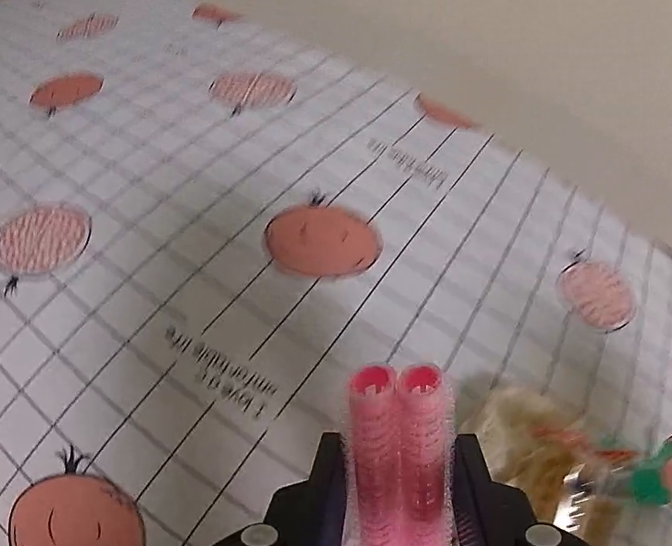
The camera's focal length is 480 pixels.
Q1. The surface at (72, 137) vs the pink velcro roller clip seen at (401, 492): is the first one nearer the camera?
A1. nope

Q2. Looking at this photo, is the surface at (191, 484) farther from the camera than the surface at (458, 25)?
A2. nope

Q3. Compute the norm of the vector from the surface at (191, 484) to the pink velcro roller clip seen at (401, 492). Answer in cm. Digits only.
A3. 13.2

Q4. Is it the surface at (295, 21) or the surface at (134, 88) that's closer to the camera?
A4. surface at (134, 88)

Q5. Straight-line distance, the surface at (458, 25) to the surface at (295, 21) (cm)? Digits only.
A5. 20.4

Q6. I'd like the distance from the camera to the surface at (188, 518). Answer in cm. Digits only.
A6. 18.2

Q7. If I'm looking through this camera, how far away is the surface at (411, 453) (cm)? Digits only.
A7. 9.8

